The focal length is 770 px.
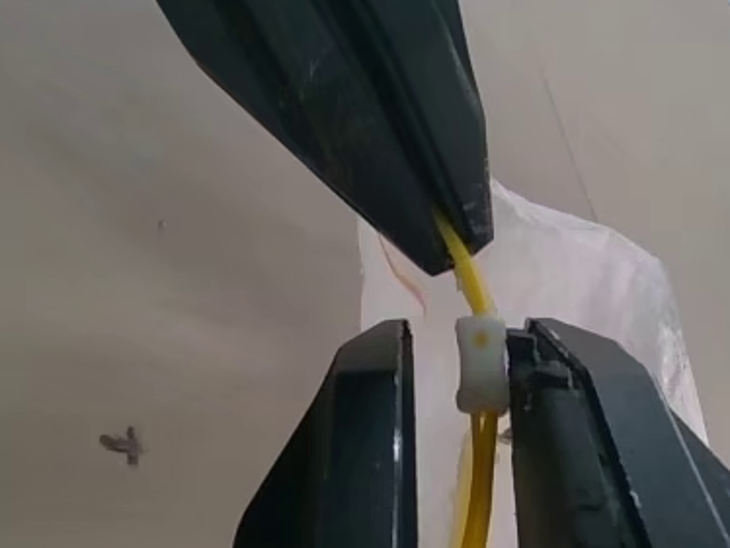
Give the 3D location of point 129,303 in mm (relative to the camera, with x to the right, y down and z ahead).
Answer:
(-51, 7, 169)

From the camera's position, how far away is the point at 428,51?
0.095m

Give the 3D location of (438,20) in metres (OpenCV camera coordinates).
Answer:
(0.009, -0.032, 0.096)

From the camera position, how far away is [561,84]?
0.386 m

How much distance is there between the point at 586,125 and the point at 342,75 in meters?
0.319

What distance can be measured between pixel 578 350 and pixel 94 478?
104 mm

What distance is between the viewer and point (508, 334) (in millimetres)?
90

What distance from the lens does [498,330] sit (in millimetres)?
90

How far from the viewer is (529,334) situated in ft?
0.291

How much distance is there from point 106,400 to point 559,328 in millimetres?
102

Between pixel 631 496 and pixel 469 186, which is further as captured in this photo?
pixel 469 186

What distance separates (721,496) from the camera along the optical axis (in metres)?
0.062

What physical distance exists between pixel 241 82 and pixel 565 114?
0.305 meters

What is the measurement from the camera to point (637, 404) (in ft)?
0.231

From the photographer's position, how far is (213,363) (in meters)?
0.175

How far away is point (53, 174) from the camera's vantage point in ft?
0.556

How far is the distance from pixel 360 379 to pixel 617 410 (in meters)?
0.025

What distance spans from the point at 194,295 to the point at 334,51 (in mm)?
98

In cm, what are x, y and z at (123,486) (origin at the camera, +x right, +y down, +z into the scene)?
(-4.7, 4.1, 15.0)

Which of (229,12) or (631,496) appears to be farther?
(229,12)
